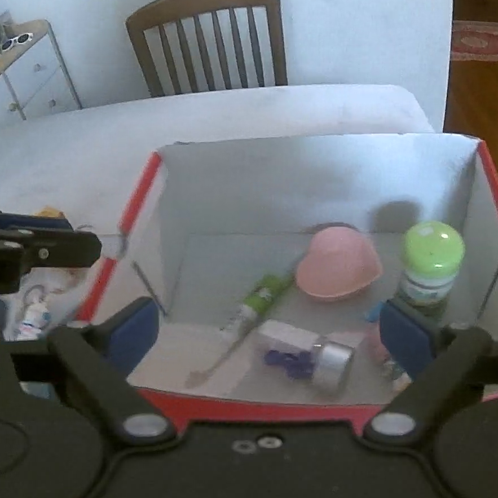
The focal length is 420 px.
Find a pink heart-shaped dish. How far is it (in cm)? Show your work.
Pixel: (337, 266)
Opposite edges: (307, 249), (372, 283)
Size in the image = sqrt((372 - 307)^2 + (283 - 249)^2) = 73 px
True size ≈ 6.4 cm
Distance from the camera = focal length * true size / size in the image = 420 * 6.4 / 73 = 36.8 cm
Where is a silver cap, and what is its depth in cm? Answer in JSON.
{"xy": [334, 366], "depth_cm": 26.6}
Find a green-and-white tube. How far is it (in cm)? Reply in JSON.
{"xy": [258, 300], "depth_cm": 33.9}
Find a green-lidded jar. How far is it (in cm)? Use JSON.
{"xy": [430, 266], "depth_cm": 26.6}
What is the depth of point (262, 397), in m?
0.292
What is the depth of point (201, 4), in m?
1.111
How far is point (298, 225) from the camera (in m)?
0.401
